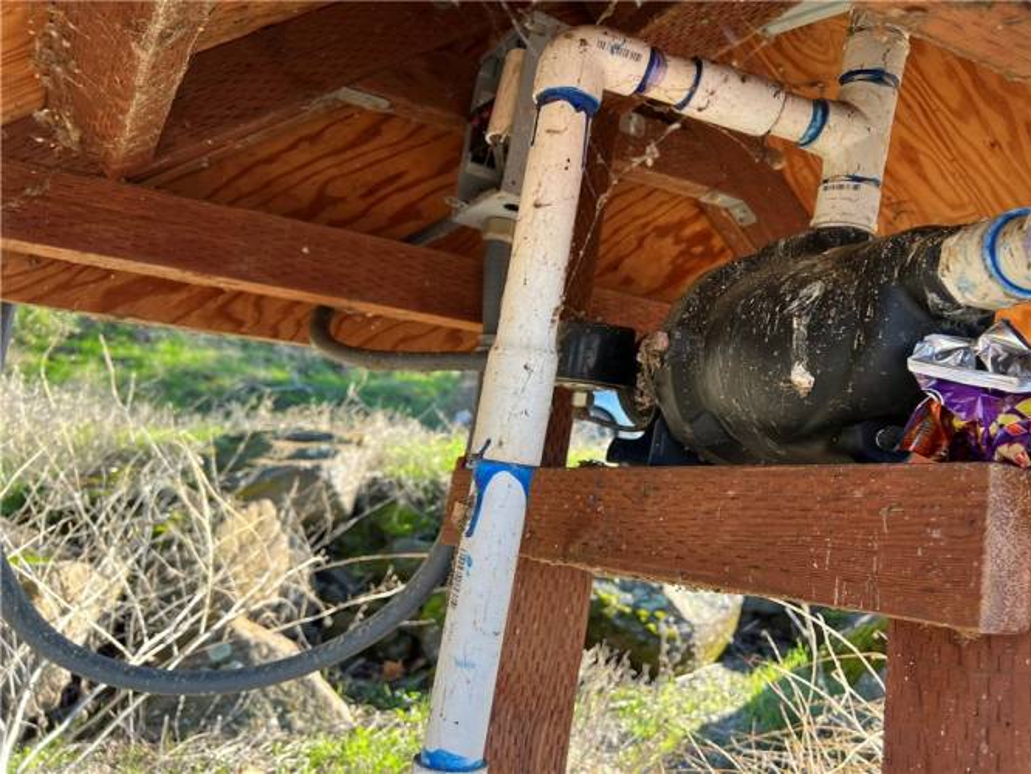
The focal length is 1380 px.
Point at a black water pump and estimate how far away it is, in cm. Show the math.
Position in the image: (802, 349)
Endpoints: (613, 451), (945, 290)
Apparent size = √((945 − 613)² + (451 − 290)²) = 369 px
Actual size ≈ 25.2 cm
Depth = focal length × actual size ÷ apparent size = 1380 × 25.2 ÷ 369 = 94.2 cm
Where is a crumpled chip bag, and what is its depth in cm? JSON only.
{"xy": [977, 400], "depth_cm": 84.9}
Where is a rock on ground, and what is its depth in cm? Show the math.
Position in the image: (254, 705)
Endpoints: (147, 700), (333, 691)
Apparent size = √((333 − 147)² + (700 − 691)²) = 186 px
Actual size ≈ 45.7 cm
Depth = focal length × actual size ÷ apparent size = 1380 × 45.7 ÷ 186 = 339.1 cm
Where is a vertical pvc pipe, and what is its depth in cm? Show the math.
Position in the image: (859, 126)
Endpoints: (841, 225), (880, 22)
Apparent size = √((880 − 841)² + (225 − 22)²) = 207 px
Actual size ≈ 17.0 cm
Depth = focal length × actual size ÷ apparent size = 1380 × 17.0 ÷ 207 = 113.3 cm
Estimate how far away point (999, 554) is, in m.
0.790
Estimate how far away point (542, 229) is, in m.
1.047
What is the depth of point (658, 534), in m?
1.012
